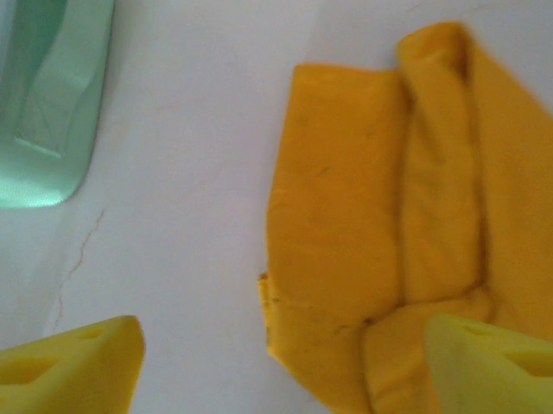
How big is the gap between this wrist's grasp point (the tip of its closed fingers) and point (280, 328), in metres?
0.104

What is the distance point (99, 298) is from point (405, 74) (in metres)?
0.252

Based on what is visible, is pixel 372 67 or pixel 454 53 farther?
pixel 372 67

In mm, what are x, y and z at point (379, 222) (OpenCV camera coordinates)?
(63, 10, 207)

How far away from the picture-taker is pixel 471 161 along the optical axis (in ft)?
0.601

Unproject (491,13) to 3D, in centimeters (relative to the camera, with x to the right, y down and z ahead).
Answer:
(14.0, -12.7, 22.0)

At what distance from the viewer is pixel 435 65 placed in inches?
7.71

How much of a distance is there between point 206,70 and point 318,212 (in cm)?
13.7

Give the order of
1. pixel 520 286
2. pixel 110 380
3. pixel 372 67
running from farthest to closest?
pixel 372 67, pixel 520 286, pixel 110 380

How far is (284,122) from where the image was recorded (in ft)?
0.734

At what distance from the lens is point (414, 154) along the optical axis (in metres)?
0.195

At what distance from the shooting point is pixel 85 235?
0.249m

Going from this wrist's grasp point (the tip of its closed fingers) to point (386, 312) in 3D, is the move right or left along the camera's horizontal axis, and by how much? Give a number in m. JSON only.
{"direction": "right", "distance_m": 0.061}

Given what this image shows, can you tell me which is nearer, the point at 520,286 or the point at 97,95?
the point at 520,286

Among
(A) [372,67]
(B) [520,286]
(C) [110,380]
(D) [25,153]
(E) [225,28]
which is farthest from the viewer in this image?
(E) [225,28]

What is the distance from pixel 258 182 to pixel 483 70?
0.486ft

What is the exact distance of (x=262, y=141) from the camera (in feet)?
0.771

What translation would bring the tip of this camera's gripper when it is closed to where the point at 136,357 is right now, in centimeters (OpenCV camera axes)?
(-4.0, 0.6, -0.2)

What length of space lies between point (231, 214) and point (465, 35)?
0.178 m

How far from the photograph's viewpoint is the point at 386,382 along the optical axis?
18.6cm

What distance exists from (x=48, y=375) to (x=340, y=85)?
21.1cm

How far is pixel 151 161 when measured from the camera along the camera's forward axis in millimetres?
248

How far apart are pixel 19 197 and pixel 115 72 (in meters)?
0.117

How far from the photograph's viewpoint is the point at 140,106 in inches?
10.11

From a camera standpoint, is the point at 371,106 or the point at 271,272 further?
the point at 371,106

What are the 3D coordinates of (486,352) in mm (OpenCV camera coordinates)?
(43, 30, 68)

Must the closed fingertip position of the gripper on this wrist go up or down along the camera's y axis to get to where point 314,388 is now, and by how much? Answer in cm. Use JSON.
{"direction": "down", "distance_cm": 7.2}
